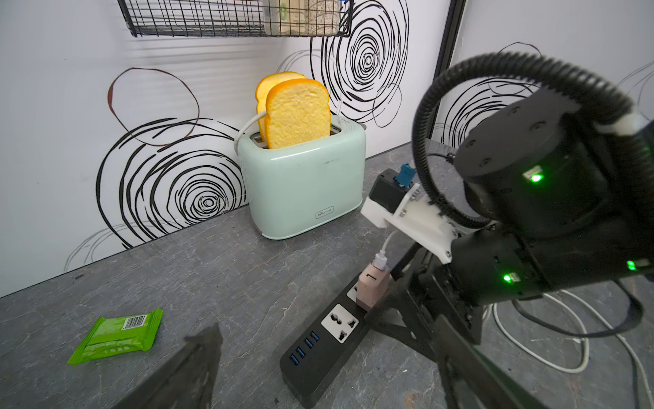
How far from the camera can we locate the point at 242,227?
456mm

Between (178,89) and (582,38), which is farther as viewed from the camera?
(582,38)

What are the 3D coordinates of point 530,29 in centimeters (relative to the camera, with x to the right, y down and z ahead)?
(50.6, -40.9, 56.2)

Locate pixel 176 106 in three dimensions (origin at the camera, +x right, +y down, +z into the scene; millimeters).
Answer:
(-257, -162, 396)

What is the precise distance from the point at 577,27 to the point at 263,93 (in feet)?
2.29

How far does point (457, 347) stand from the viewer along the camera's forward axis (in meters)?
0.08

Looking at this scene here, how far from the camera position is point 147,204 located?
43.4 cm

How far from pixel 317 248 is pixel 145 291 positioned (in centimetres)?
27.1

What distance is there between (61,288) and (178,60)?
38.3 centimetres

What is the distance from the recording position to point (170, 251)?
41.1 centimetres

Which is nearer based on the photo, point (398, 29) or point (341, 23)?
point (341, 23)

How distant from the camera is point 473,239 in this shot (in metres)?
0.19

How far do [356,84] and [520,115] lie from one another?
1.733 feet

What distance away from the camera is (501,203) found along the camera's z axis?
131mm

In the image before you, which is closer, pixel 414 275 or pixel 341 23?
pixel 414 275

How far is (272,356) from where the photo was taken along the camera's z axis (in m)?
0.28

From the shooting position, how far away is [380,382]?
25.4 cm
